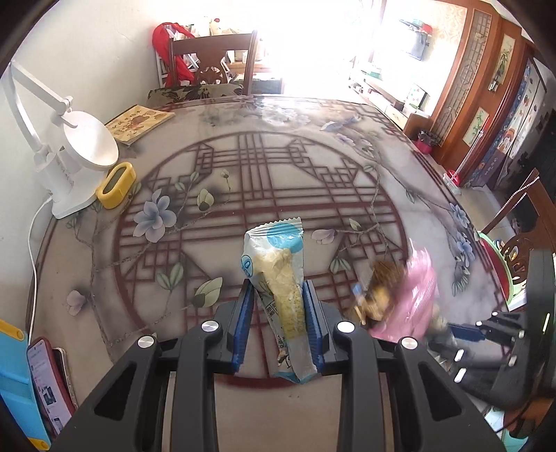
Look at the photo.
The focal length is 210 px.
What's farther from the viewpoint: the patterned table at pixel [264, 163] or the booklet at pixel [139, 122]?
The booklet is further.
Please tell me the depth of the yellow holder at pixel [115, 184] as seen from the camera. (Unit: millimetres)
I'd estimate 259 millimetres.
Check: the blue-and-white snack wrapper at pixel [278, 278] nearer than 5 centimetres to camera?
no
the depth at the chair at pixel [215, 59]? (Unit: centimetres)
It's roughly 67.2 centimetres from the lens.
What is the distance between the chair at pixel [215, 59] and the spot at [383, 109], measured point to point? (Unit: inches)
About 101.7 inches, straight-line.
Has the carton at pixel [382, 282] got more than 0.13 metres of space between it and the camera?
yes
